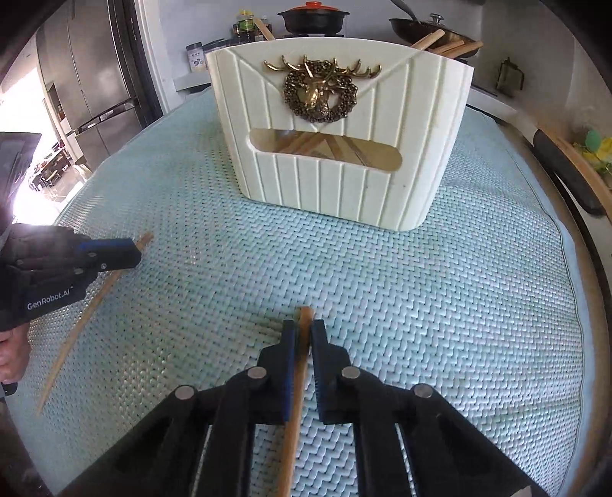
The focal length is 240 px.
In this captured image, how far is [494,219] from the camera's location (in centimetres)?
16.3

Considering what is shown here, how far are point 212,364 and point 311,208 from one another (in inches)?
4.86

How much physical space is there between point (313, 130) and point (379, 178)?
0.154 feet

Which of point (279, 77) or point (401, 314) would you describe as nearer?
point (279, 77)

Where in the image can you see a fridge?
(88,84)

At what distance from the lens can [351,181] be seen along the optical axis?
0.136 m

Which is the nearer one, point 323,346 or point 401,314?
point 323,346

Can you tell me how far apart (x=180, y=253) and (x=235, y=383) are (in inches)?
4.87

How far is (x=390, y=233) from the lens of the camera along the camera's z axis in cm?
16.2

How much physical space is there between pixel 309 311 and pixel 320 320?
0.45 inches

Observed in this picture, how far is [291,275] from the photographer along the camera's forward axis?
0.473 ft

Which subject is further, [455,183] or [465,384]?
[455,183]

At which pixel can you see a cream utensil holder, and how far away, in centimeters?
(337, 183), 14.2 centimeters

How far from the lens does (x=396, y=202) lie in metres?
0.136

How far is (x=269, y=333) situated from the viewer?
125mm

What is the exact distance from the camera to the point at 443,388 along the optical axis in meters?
0.099

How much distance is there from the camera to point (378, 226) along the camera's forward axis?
159mm

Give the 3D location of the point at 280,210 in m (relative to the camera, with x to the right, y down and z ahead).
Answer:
(-0.017, -0.041, 0.178)

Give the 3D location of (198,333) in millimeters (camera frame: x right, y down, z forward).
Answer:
(-61, 41, 125)
